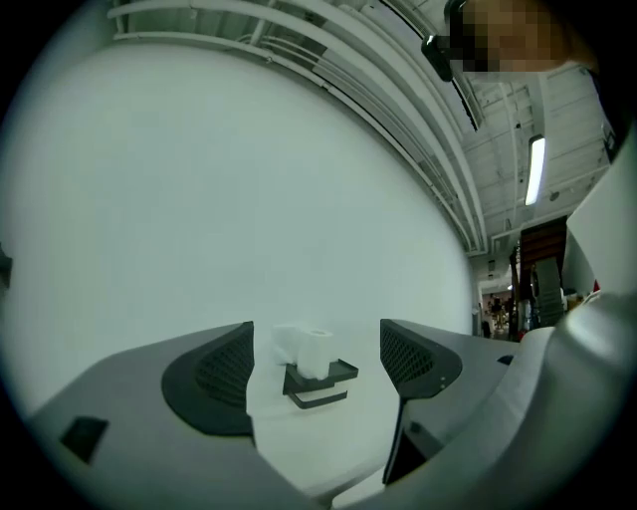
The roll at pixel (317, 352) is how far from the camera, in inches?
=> about 12.2 inches
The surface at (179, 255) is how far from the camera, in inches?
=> about 10.3 inches
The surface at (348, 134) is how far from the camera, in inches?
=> about 30.5 inches
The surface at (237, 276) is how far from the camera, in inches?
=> about 12.8 inches
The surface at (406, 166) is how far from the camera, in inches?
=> about 49.6 inches
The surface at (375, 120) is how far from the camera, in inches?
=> about 38.1 inches
